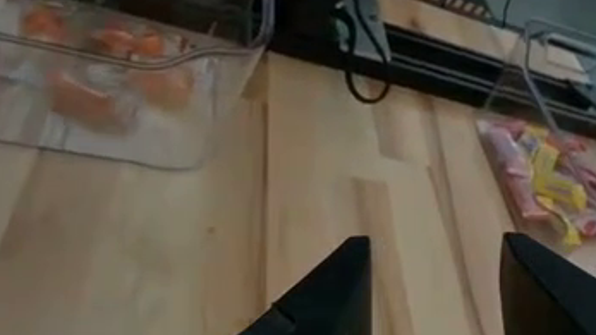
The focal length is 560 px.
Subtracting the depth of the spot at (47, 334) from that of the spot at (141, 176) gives 8cm.
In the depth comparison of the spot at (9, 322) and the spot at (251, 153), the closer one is the spot at (9, 322).
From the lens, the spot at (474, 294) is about 37cm away.
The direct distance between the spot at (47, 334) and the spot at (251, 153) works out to 17cm.
